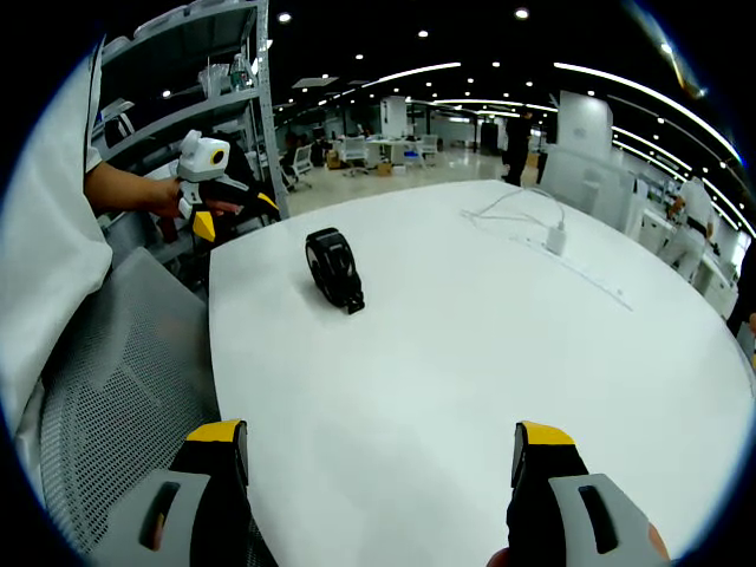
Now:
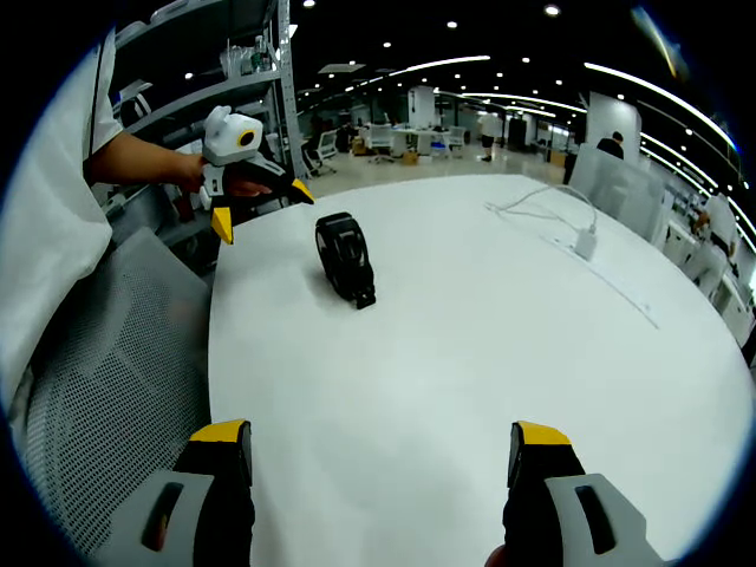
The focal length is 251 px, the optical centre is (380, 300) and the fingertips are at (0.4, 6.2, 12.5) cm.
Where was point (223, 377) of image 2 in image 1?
[226, 385]
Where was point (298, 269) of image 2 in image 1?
[289, 281]
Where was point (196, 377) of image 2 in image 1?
[199, 390]
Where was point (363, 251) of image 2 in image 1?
[350, 261]
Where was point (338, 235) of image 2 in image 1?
[328, 249]
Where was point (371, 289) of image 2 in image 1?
[359, 295]
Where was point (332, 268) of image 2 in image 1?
[323, 279]
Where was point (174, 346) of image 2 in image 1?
[176, 360]
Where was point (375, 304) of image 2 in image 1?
[364, 309]
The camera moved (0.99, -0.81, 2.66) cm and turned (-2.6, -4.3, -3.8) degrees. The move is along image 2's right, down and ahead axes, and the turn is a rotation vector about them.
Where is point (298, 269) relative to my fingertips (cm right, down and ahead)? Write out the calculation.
In image 1: (289, 281)
Lens distortion: small
With the camera's turn undone = (289, 281) rotated by (2.6, 4.3, 3.8) degrees = (311, 265)
Shift in x = 311 - 298 = 13 px
Pixels from centre = 311 - 380 = -69 px
Depth = (focal length · move right - pixels from centre · move ahead) / shift = (251 · 0.99 - (-69) · 2.66) / 13 = (248.49 - (-183.54)) / 13 = 432.03 / 13 = 33.2 cm
Right of the camera ≈ -11.4 cm
Down from the camera ≈ -4.2 cm
Offset = (right, down, depth) - fingertips = (-11.4, -4.2, 33.2) - (0.4, 6.2, 12.5) = (-11.8, -10.4, 20.7) cm
Would the fingertips close on that exact spot? no
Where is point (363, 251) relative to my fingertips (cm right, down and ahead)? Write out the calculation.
In image 1: (350, 261)
Lens distortion: small
With the camera's turn undone = (350, 261) rotated by (2.6, 4.3, 3.8) degrees = (372, 248)
Shift in x = 372 - 363 = 9 px, too small to triangulate
Depth by eye ≈ 27.5 cm
Right of the camera = (x - centre x) · depth / focal length = (363 - 380) · 27.5 / 251 = -1.9 cm
Down from the camera = (y - centre y) · depth / focal length = (251 - 300) · 27.5 / 251 = -5.4 cm
Offset = (right, down, depth) - fingertips = (-1.9, -5.4, 27.5) - (0.4, 6.2, 12.5) = (-2.3, -11.6, 15.0) cm
Would the fingertips close on that exact spot? no
